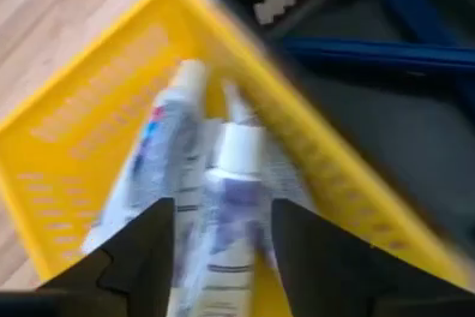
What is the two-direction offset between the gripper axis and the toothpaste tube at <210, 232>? left by 0.3 centimetres, down by 2.4 centimetres
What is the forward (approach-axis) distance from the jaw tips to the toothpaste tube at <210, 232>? approx. 3.2 centimetres
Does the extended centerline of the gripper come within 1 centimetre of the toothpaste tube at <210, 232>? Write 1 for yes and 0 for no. 0
